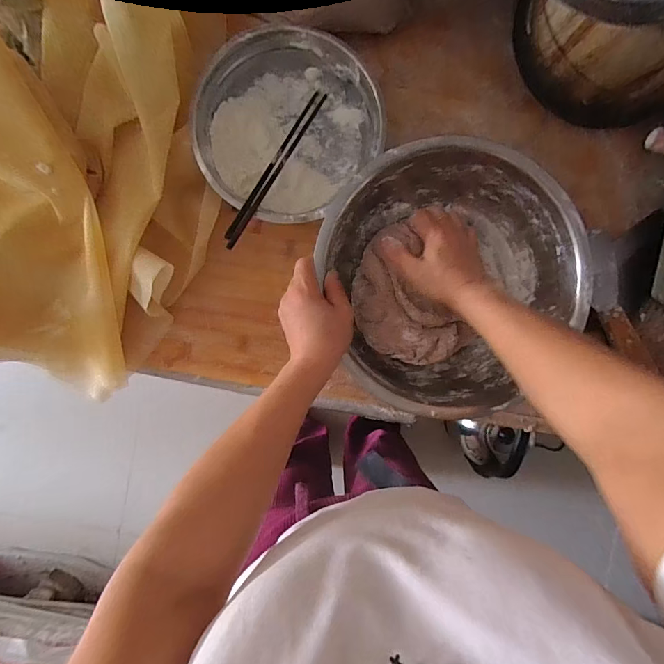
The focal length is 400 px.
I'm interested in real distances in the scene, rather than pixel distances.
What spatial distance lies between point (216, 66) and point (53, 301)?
332 mm

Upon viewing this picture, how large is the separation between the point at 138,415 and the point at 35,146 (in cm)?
105.3

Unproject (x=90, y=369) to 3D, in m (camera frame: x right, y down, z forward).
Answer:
(-0.303, 0.047, 0.497)

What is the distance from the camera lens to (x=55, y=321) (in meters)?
0.483

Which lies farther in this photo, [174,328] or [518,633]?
[174,328]

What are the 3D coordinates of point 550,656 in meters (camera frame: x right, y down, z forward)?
(0.092, 0.137, 0.168)

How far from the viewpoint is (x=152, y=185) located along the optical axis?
1.456 ft

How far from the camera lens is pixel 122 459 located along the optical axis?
1.279 metres

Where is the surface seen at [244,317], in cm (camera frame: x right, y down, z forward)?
(-11.4, -1.9, 51.9)

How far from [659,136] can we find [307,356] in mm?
494

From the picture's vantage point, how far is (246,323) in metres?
0.521

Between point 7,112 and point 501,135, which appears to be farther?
point 501,135

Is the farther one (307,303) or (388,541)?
(307,303)

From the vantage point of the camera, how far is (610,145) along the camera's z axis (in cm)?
52.2

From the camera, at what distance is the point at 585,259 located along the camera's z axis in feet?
1.438

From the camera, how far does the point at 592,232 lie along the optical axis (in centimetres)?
52.4

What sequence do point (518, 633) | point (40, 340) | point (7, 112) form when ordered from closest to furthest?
point (518, 633)
point (7, 112)
point (40, 340)

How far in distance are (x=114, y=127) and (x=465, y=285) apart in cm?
42.2

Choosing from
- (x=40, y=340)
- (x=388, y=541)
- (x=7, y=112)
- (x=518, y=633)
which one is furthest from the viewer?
(x=40, y=340)

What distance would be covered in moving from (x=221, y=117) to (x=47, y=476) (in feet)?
4.383

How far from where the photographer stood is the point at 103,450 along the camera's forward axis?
1298 mm

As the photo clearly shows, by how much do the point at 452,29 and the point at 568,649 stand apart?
630mm

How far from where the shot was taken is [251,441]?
336 millimetres
